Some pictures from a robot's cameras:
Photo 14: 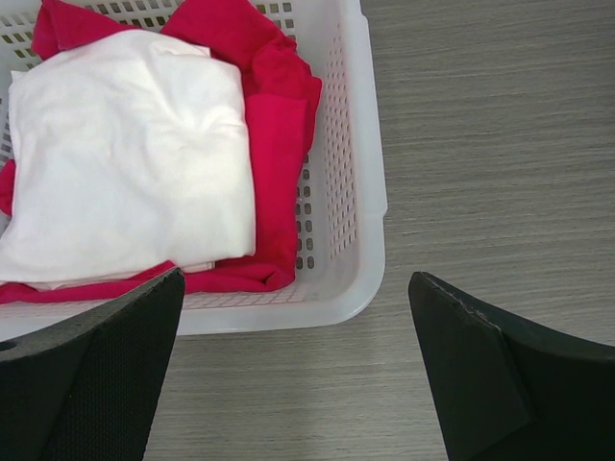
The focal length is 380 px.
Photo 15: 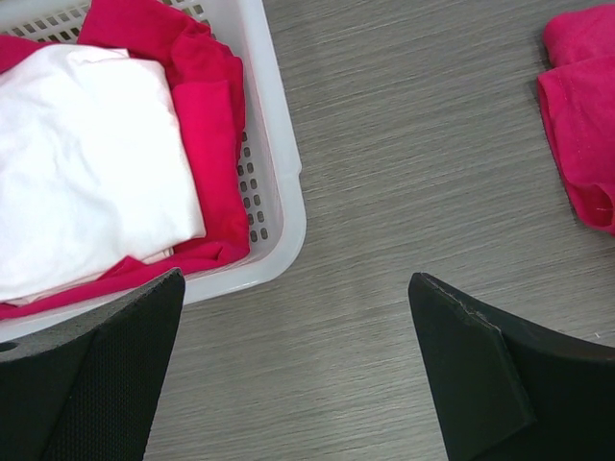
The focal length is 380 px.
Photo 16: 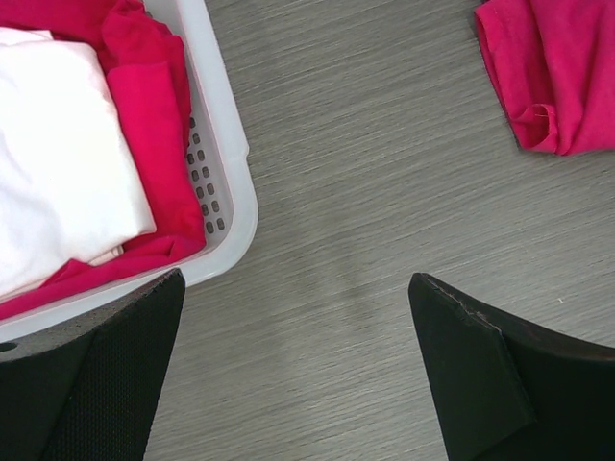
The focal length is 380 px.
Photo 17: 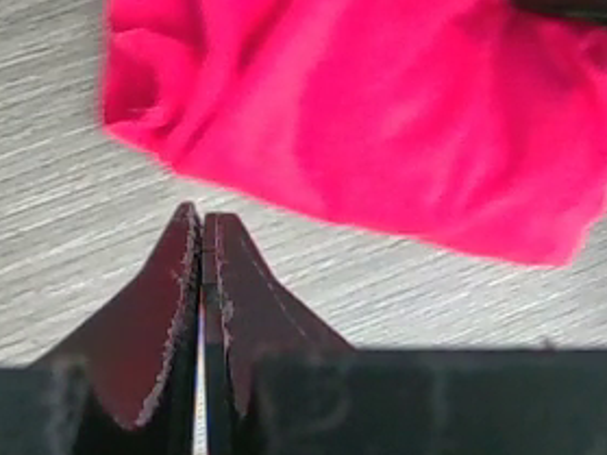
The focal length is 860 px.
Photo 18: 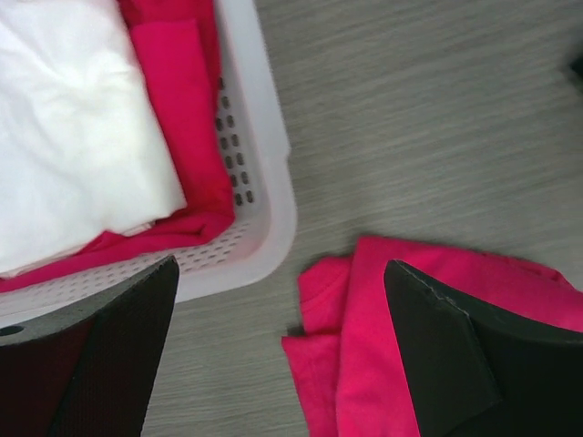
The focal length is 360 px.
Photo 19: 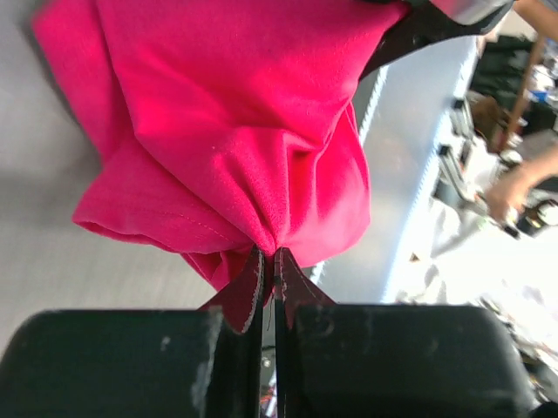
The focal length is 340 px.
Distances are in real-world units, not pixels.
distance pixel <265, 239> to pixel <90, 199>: 10 centimeters
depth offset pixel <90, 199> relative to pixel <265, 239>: 4 centimeters
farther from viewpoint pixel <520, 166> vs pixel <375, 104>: pixel <520, 166>
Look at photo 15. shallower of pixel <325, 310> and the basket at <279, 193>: the basket at <279, 193>
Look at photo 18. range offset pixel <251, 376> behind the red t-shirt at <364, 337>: 5 centimeters
